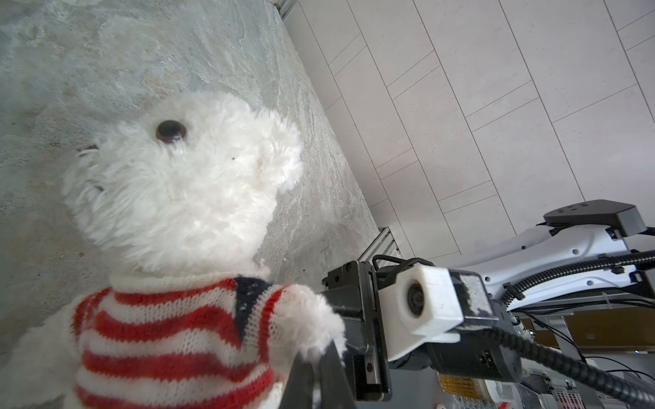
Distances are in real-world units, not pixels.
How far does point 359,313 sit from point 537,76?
2.096 feet

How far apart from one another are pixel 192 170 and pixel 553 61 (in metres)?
0.705

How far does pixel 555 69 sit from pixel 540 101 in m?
0.056

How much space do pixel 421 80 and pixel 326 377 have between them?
2.306ft

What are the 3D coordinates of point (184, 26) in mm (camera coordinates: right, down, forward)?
(-229, -313, 399)

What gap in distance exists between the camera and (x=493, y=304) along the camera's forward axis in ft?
0.438

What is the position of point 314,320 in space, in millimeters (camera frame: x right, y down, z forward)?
(-1, 37, 89)

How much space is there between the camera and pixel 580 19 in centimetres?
43.6

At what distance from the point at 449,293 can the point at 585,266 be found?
232mm

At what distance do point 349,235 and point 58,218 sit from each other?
1.585ft

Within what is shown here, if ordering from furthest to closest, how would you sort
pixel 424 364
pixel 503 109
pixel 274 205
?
pixel 503 109 > pixel 424 364 > pixel 274 205

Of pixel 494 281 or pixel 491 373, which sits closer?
pixel 491 373

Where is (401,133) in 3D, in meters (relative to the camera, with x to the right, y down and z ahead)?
(0.246, -0.228, 0.656)

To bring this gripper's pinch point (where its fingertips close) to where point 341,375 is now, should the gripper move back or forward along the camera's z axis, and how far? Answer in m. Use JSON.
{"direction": "back", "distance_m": 0.024}

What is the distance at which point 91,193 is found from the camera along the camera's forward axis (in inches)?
4.57

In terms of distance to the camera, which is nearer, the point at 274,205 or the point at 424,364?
the point at 274,205

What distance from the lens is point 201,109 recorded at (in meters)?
0.143

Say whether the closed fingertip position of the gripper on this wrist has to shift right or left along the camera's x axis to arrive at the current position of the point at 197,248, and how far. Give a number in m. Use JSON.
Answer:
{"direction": "left", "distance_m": 0.065}

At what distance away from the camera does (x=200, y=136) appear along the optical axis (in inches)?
5.13

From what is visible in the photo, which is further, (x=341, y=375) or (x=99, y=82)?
(x=99, y=82)

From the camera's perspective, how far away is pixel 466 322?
0.407ft

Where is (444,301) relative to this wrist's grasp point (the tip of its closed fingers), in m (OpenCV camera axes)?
(0.072, -0.007, 0.033)

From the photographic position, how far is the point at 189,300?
115 mm

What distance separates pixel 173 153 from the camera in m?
0.121

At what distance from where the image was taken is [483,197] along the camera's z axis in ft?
1.958

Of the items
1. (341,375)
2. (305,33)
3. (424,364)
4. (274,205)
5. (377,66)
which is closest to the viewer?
(341,375)

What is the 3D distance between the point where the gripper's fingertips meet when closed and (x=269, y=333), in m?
0.019
